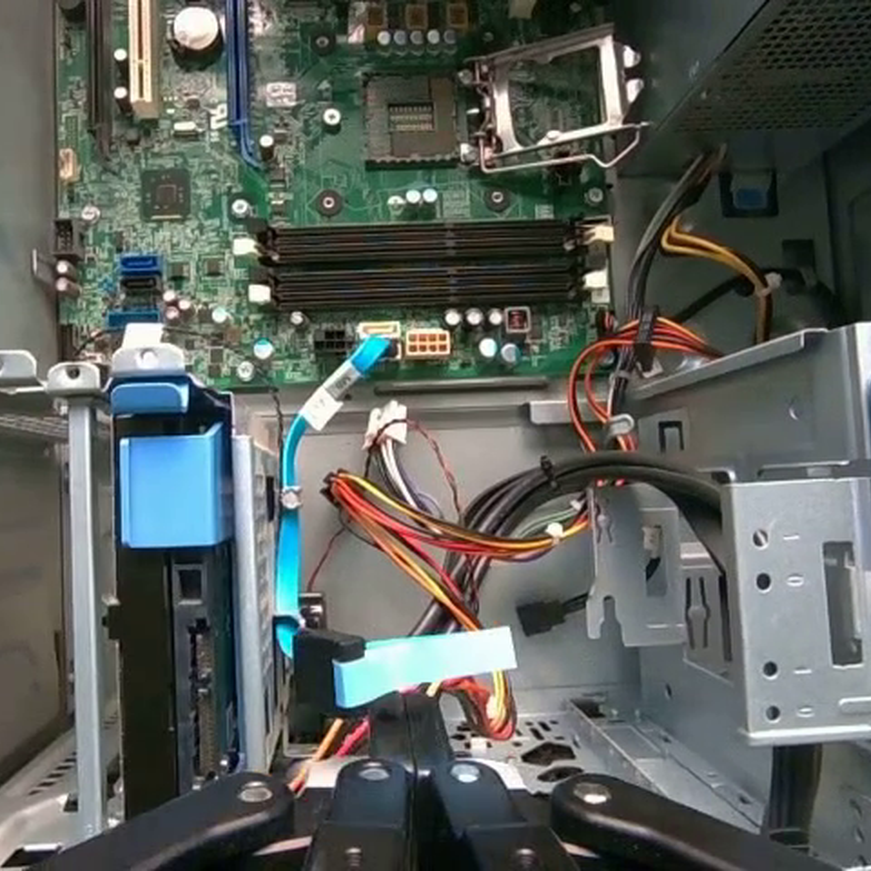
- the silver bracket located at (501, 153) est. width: 64 mm.
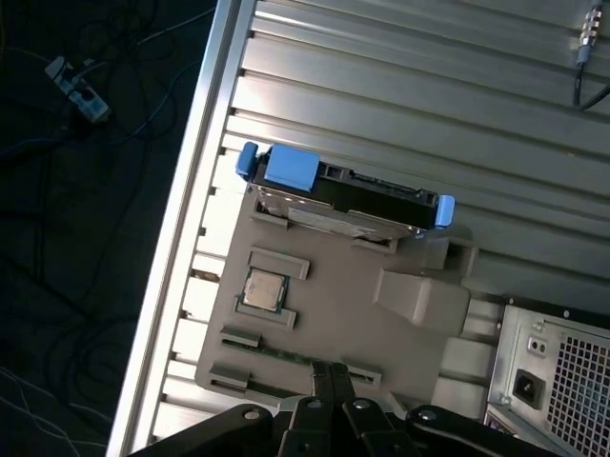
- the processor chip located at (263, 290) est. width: 35 mm.
